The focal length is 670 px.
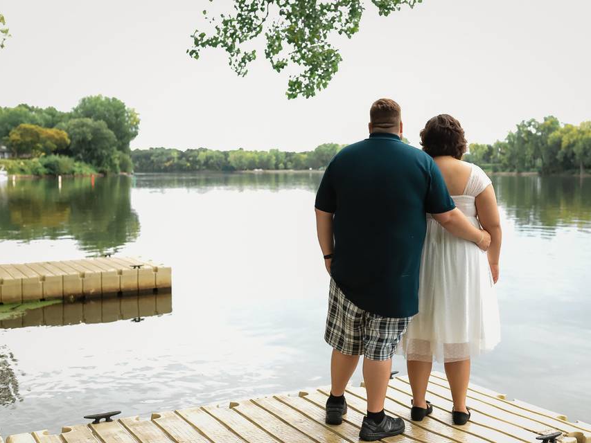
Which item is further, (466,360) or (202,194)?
(202,194)

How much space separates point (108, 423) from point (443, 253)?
2.27 m

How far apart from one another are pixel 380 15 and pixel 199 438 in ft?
17.7

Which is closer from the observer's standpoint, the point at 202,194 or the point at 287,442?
the point at 287,442

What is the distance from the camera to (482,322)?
147 inches

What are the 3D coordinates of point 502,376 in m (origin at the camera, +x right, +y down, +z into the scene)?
(2.26, 1.69, 7.27)

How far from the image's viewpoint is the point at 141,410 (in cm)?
600

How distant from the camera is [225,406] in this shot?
4502 millimetres

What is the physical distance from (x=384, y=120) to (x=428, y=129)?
1.16ft

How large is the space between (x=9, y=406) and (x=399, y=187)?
439cm

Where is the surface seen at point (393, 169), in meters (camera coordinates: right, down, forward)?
(0.51, -0.27, 3.50)

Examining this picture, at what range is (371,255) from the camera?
11.6ft

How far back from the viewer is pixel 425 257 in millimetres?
3746

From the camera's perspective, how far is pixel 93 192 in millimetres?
47877

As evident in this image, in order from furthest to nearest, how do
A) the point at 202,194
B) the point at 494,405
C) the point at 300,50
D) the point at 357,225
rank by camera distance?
the point at 202,194 > the point at 300,50 > the point at 494,405 > the point at 357,225

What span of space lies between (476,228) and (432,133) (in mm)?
600

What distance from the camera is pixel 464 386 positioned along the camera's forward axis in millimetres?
3931

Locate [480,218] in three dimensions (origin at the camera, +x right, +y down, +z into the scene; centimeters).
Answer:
(105, -2, 380)

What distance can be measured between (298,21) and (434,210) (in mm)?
4366

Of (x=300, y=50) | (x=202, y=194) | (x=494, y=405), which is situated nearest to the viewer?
(x=494, y=405)

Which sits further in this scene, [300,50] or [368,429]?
[300,50]

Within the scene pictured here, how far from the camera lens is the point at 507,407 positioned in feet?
14.1

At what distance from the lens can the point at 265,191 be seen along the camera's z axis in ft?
182
